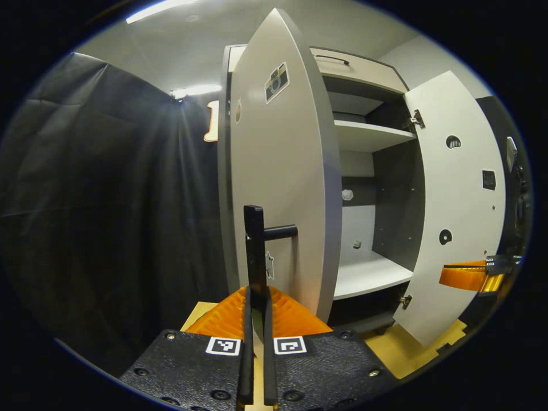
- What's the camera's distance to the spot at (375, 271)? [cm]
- Approximately 47.4 cm.
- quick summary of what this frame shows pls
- A wide-angle view from a gripper with orange fingers facing a light-coloured cabinet with its doors open, next to a hanging black sheet.
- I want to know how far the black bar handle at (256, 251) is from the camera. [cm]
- Estimated at 10.6 cm.
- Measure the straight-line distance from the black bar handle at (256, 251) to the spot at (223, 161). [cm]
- I'd say 24.0 cm.
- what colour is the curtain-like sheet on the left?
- It's black.
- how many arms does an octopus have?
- Eight arms
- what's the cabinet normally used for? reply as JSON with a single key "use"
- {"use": "storing things on shelves behind doors"}
